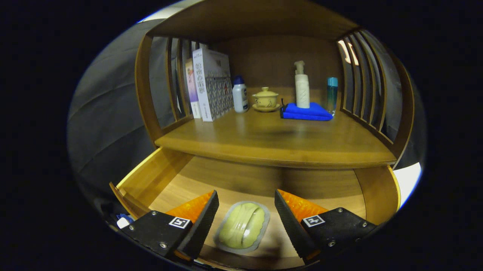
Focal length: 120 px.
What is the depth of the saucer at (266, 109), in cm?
36.5
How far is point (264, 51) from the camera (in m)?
0.338
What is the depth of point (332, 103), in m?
0.297
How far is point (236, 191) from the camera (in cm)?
23.7
